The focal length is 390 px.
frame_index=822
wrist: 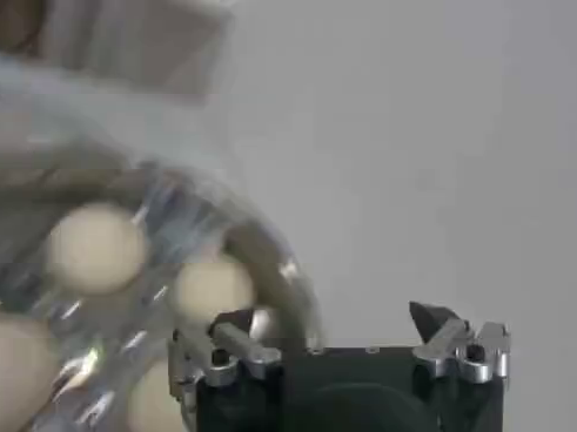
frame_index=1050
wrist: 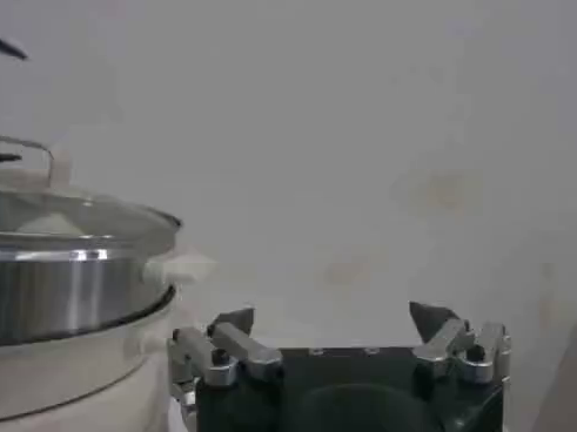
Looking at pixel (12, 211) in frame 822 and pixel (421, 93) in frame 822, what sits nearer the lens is pixel (12, 211) in frame 822.
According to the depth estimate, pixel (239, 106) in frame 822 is 76 centimetres from the camera.
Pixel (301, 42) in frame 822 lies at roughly 66 centimetres from the camera.
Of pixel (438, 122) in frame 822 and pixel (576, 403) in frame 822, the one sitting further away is pixel (438, 122) in frame 822.
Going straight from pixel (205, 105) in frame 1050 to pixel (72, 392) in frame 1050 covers 53 centimetres.
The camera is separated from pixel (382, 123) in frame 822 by 55 centimetres.
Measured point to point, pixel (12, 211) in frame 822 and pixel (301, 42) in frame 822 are 50 centimetres apart.
